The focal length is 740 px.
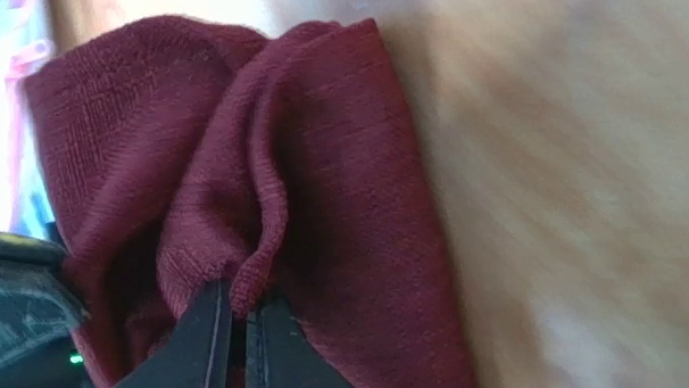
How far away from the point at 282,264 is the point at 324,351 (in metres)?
0.02

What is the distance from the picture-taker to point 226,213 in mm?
134

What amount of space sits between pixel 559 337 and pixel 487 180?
2.9 centimetres

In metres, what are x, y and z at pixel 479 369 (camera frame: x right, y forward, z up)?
(0.026, 0.148, -0.034)

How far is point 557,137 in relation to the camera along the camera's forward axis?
0.12 meters

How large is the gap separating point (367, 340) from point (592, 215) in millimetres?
47

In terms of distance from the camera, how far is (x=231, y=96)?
0.14 m

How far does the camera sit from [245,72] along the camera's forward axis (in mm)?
137

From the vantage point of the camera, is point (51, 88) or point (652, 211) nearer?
point (652, 211)

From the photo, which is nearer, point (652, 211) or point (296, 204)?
point (652, 211)

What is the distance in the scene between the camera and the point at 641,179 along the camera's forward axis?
0.11 metres

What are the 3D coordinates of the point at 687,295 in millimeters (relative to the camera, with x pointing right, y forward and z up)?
(47, 108, -14)

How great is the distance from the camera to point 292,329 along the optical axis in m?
0.11

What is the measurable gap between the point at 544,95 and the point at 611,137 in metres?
0.01

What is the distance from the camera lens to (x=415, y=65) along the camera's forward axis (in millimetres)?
144

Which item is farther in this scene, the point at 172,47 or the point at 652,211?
the point at 172,47

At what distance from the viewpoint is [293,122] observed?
0.452 ft

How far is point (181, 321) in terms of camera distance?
113 millimetres

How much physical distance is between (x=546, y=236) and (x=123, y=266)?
7.9 cm

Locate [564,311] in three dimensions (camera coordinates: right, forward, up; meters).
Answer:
(0.036, 0.127, -0.019)

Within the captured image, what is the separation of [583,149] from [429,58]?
1.44 inches
